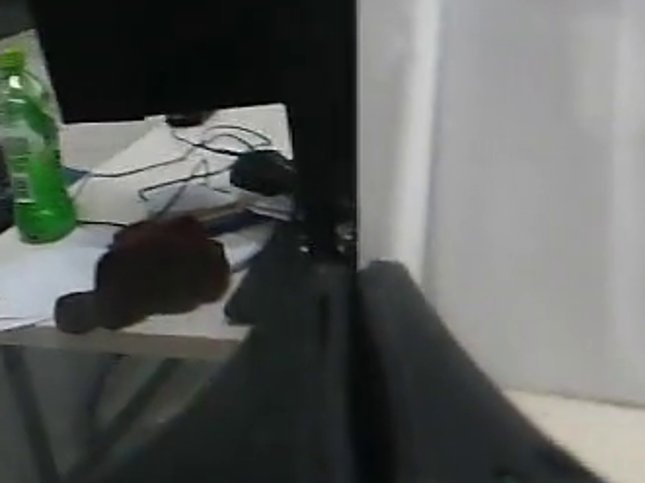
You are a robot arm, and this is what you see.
**I need to know if pixel [47, 221] is closer than 68 cm to the camera.
[1] No
[2] Yes**
[1]

**Checking: how far is the green bottle at [34, 154] from my camera right now?
[1] 112.2 cm
[2] 77.3 cm
[3] 53.3 cm
[4] 36.8 cm**
[1]

**Would pixel [482, 310] be farther from the viewpoint than pixel [51, 174]?
[1] No
[2] Yes**
[1]

**Which is at less depth: pixel [340, 82] or pixel [168, 172]?
[1] pixel [168, 172]
[2] pixel [340, 82]**
[2]

**In this image, is pixel [2, 277] over 230 cm away from the camera?
[1] No
[2] Yes**
[1]

**Measure pixel [2, 277] to pixel [340, 82], straight line.
[1] 31.2 cm
[2] 47.5 cm**
[2]

**How far from the camera would you say pixel [478, 228] is?
[1] 38.0 cm
[2] 224.3 cm
[3] 124.1 cm
[4] 68.7 cm**
[4]

**Tell me the distance between pixel [47, 221] and the green bottle at [34, 154].
[1] 14.5 cm
[2] 25.8 cm
[3] 8.1 cm**
[3]

